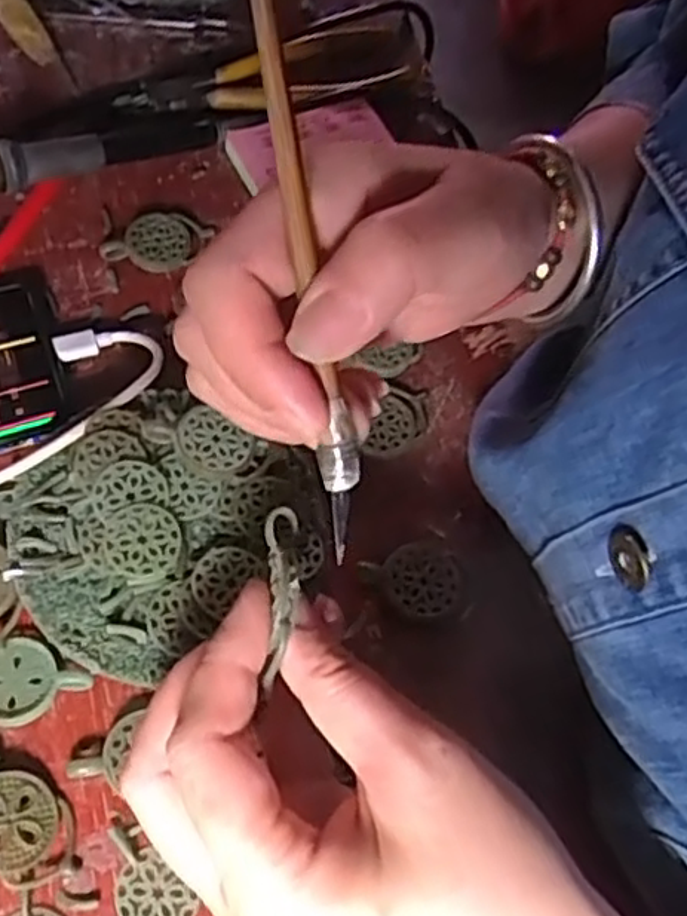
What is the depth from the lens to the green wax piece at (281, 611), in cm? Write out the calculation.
Opposite edges: (276, 507), (271, 689)
Physical size across the view: about 5.0 cm
Size in pixels = sqrt((276 - 271)^2 + (689 - 507)^2) = 182 px
Focal length: about 860 px
Depth = focal length * physical size / size in pixels = 860 * 5.0 / 182 = 23.6 cm
